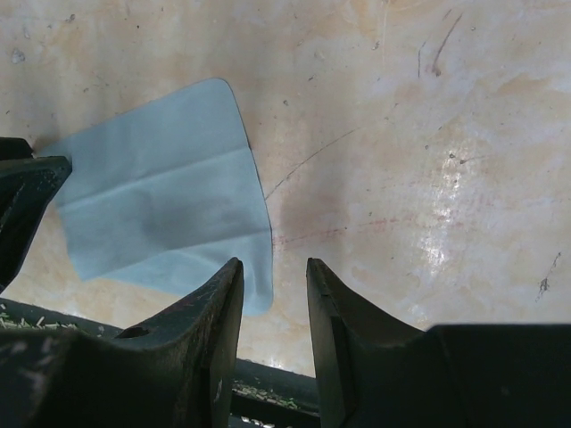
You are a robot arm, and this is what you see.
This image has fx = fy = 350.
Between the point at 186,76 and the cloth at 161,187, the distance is 6 centimetres.
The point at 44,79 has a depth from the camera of 20 centimetres.
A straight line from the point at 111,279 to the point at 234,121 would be 13 centimetres long.
